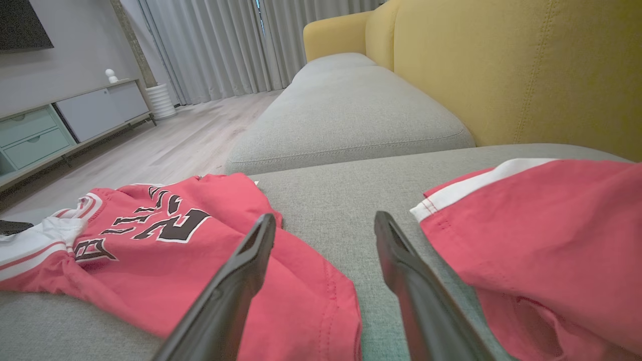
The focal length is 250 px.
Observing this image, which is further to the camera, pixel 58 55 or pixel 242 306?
pixel 58 55

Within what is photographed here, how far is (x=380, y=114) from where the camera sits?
22.07 inches

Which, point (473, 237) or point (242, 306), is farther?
point (473, 237)

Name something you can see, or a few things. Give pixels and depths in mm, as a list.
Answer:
- shorts (541,240): 132 mm
- low cabinet (60,131): 1715 mm
- yellow backrest (501,75): 438 mm

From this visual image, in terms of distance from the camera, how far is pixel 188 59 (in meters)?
3.22

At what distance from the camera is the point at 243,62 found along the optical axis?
3.22 metres

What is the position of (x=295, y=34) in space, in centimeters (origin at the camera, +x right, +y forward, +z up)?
(-32.5, 303.8, 206.2)

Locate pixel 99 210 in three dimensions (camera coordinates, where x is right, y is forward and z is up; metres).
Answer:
(-0.297, 0.322, -0.013)

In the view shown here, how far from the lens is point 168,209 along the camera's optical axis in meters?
0.26

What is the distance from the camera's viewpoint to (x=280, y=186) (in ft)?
1.04

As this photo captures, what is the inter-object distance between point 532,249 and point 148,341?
238mm

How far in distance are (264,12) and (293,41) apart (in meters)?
0.46

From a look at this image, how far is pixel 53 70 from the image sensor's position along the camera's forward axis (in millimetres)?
1933

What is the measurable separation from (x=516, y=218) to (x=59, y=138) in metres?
2.59

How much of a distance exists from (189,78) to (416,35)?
342.1 cm

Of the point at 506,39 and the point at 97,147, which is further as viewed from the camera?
the point at 97,147

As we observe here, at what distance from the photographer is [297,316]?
137 millimetres

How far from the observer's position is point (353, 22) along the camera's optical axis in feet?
7.28
